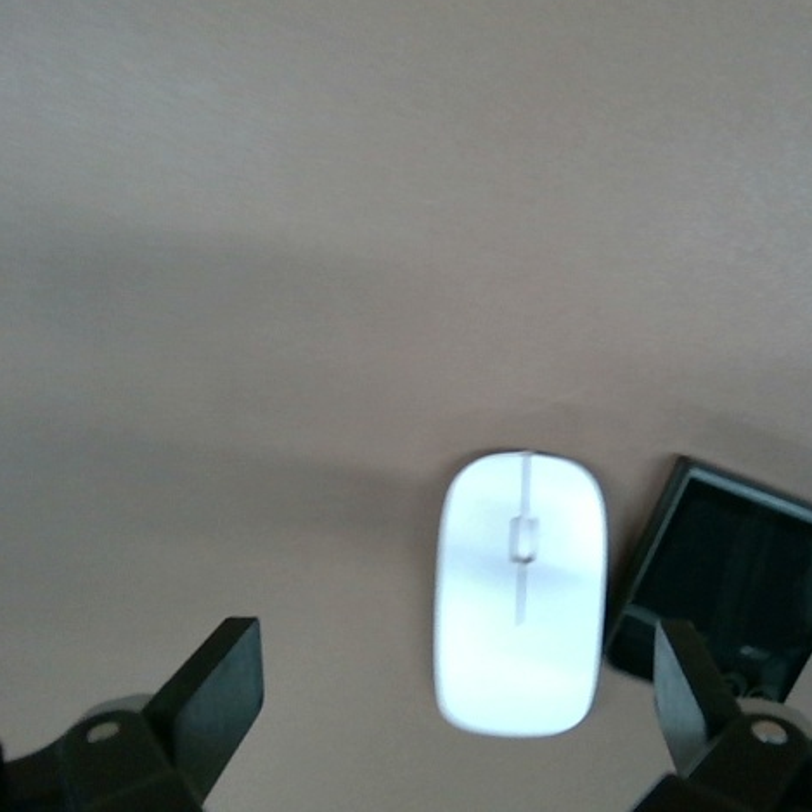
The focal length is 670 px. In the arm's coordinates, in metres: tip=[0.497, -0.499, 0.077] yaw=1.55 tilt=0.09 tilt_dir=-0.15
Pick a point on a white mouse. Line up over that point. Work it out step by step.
White mouse: at (523, 516)
Where the gripper would land: (472, 556)
Offset right in the picture ~ 0.018 m
Offset up in the picture ~ 0.014 m
Picture right, in the arm's axes = (cos(yaw), sin(yaw)) = (cos(1.55), sin(1.55)) = (0.021, 1.000)
Picture up, in the arm's axes = (-sin(yaw), cos(yaw)) = (-1.000, 0.021)
Move = offset right * picture right + offset up * picture up = 0.018 * (0.021, 1.000) + 0.014 * (-1.000, 0.021) = (-0.014, 0.018) m
New position = tip + move = (0.497, -0.499) + (-0.014, 0.018) = (0.483, -0.481) m
Length of the move = sqrt((-0.014)**2 + 0.018**2) = 0.023 m
Already lined up (within 0.02 m)? 0.023 >= 0.02, so no
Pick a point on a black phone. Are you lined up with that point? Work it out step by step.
Black phone: at (743, 560)
Where the gripper would land: (472, 556)
Offset right in the picture ~ 0.095 m
Offset up in the picture ~ -0.007 m
Picture right, in the arm's axes = (cos(yaw), sin(yaw)) = (cos(1.55), sin(1.55)) = (0.021, 1.000)
Picture up, in the arm's axes = (-sin(yaw), cos(yaw)) = (-1.000, 0.021)
Move = offset right * picture right + offset up * picture up = 0.095 * (0.021, 1.000) + (-0.007) * (-1.000, 0.021) = (0.009, 0.095) m
New position = tip + move = (0.497, -0.499) + (0.009, 0.095) = (0.506, -0.404) m
Length of the move = sqrt(0.009**2 + 0.095**2) = 0.095 m
Lined up (within 0.02 m)? 0.095 >= 0.02, so no
